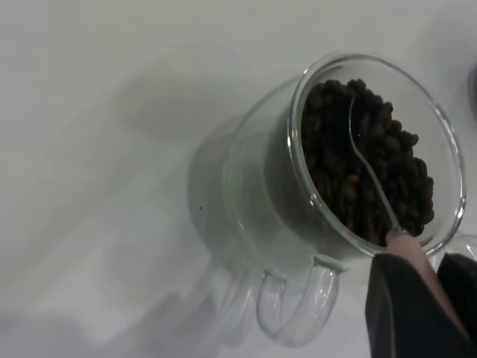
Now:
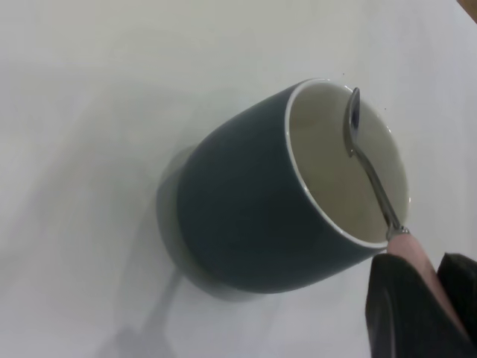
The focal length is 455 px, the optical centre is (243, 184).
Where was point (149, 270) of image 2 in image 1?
[461, 123]
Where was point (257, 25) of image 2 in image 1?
out of view
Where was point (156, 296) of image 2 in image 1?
[464, 139]
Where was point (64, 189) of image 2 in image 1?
[422, 60]
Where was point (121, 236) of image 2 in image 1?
[448, 98]
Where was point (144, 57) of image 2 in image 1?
out of view
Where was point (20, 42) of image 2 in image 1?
out of view
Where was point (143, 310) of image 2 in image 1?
[457, 143]
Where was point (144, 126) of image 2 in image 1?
[463, 40]
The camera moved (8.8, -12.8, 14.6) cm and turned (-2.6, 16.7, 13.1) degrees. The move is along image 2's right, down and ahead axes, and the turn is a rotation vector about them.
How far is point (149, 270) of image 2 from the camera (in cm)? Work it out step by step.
Match in image 1: (461, 123)
Lens distortion: small
Corrected for the turn = (461, 123) rotated by (2.6, -16.7, -13.1) degrees = (297, 78)
Disparity in y = 78 - 270 = -192 px
Pixels from centre = 78 - 184 = -106 px
Depth = (focal length × move down - pixels from centre × move ahead) / disparity = (455 × (-12.8) - (-106) × 14.6) / (-192) = (-5824 - (-1547.6)) / (-192) = -4276.4 / (-192) = 22.3 cm
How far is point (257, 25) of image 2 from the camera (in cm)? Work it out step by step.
Match in image 1: out of view, so can't triangulate
Estimated depth ≈ 36.2 cm
